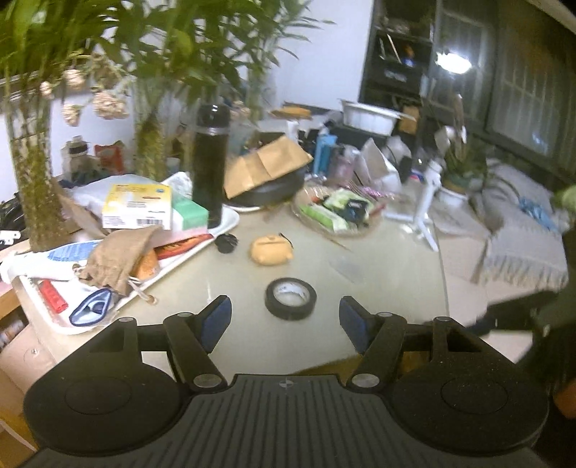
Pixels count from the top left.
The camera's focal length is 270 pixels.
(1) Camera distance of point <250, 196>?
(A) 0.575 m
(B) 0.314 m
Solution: (A) 0.575 m
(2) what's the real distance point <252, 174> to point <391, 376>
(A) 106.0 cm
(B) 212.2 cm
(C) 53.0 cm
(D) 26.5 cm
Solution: (C) 53.0 cm
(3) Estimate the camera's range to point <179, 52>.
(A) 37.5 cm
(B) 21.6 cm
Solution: (A) 37.5 cm
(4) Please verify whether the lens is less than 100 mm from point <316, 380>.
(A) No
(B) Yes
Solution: (B) Yes
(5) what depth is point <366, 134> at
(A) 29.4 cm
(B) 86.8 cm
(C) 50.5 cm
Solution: (B) 86.8 cm
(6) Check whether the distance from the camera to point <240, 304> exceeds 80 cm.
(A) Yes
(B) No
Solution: (B) No
